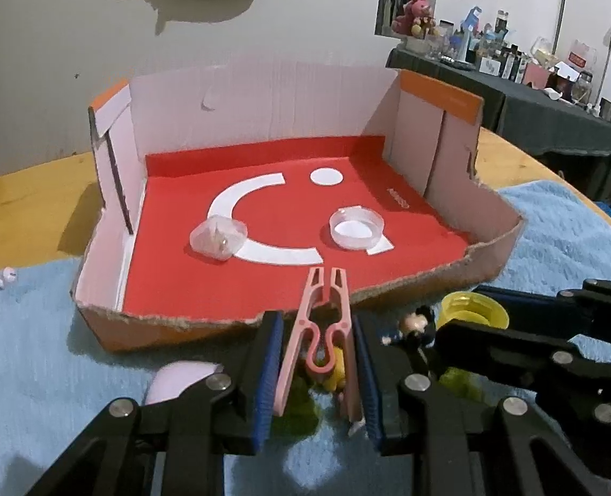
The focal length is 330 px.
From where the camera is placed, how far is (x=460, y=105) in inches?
8.99

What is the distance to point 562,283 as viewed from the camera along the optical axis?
0.221 meters

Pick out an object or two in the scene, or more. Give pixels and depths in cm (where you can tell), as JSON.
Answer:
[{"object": "cluttered dark table", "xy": [531, 95]}, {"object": "clear round lid", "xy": [355, 229]}, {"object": "pink clothes peg", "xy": [321, 332]}, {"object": "towel", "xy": [21, 374]}, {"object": "wooden table", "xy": [21, 208]}, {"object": "cardboard box", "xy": [262, 106], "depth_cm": 29.8}]

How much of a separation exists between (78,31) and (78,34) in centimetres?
1.2

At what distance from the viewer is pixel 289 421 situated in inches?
4.95

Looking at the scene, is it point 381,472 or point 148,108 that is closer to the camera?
point 381,472

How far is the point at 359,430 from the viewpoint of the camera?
5.60 inches

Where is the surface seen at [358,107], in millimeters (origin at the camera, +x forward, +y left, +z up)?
(320, -55, 148)

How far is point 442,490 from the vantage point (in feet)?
0.146

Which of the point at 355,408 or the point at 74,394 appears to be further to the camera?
the point at 74,394

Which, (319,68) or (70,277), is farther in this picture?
(319,68)

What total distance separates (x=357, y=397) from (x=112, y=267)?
173 mm

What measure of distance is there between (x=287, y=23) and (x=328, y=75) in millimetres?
1027

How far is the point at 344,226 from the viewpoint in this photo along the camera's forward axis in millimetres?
258

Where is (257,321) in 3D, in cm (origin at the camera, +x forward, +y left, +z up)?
(14.0, 2.1, -3.2)

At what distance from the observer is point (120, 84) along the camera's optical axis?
0.220m

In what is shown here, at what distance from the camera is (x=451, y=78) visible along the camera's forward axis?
93.4 cm

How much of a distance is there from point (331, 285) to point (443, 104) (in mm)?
215
